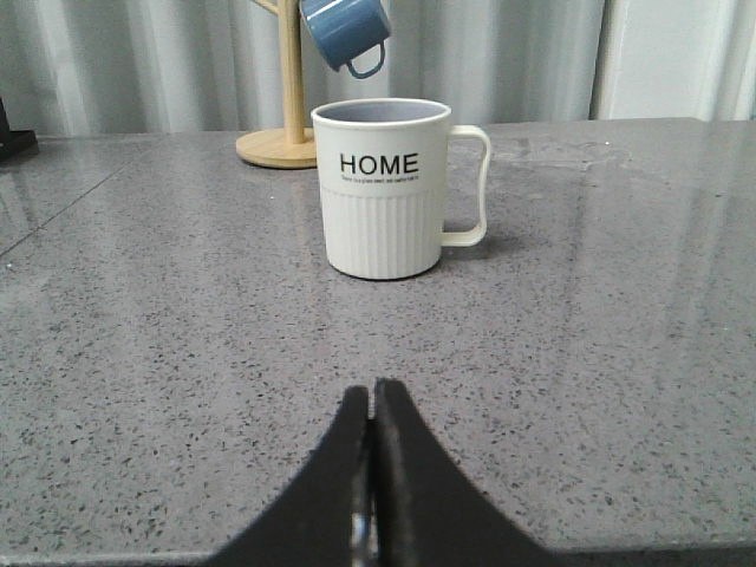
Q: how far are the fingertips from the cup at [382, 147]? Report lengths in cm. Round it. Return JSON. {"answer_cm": 21}
